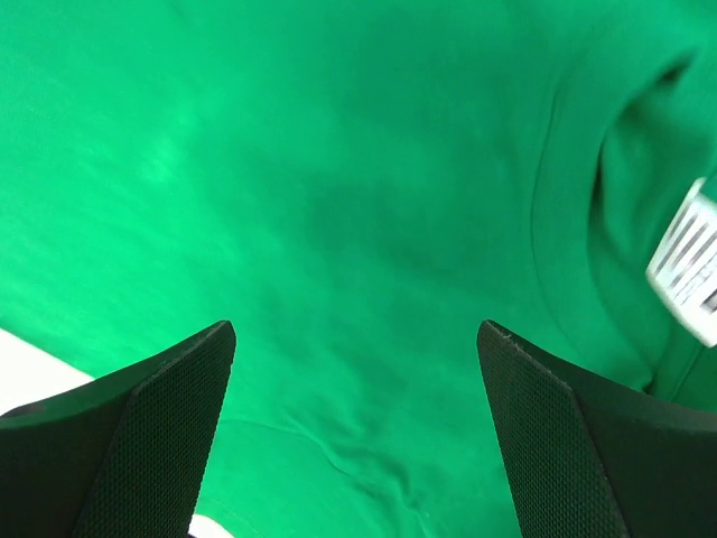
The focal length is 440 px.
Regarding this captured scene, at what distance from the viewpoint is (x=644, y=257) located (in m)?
0.16

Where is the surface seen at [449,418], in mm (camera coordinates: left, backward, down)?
(-44, -215, 71)

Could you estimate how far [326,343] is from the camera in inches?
8.51

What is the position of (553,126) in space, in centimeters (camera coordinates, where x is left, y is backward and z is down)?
(-6.7, -15.1, -5.1)

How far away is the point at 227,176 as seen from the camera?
0.637 ft

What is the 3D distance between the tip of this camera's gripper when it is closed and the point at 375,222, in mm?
55

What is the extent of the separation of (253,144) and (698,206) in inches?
6.65

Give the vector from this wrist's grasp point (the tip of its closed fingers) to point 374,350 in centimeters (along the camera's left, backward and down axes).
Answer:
(-0.9, -6.1, 1.7)

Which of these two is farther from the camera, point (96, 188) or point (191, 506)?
point (96, 188)

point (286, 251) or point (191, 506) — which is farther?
point (286, 251)

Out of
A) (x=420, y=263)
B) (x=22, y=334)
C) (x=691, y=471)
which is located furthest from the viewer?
(x=22, y=334)

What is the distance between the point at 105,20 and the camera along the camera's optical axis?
180 millimetres

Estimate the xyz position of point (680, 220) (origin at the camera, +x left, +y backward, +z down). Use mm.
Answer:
(-114, -155, -19)

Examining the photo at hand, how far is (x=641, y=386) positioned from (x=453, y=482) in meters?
0.11

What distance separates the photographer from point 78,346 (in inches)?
10.58

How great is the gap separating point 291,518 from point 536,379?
0.792ft

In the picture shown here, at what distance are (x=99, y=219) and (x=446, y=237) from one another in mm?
174

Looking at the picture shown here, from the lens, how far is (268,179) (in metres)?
0.19

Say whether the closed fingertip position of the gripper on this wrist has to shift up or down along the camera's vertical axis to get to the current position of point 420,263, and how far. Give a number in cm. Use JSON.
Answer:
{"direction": "up", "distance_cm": 2.3}

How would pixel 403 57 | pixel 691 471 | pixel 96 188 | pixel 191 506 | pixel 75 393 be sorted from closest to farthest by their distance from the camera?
pixel 691 471 < pixel 75 393 < pixel 191 506 < pixel 403 57 < pixel 96 188

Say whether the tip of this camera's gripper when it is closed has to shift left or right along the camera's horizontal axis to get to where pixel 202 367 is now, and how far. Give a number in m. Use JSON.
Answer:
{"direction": "left", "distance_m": 0.041}

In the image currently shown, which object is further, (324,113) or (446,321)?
(446,321)

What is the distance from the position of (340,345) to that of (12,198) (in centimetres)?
19.3

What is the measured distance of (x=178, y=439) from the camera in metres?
0.10

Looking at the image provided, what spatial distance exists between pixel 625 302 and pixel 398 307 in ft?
0.30

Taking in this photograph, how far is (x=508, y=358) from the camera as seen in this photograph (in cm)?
12.0

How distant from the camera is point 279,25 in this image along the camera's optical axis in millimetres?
163
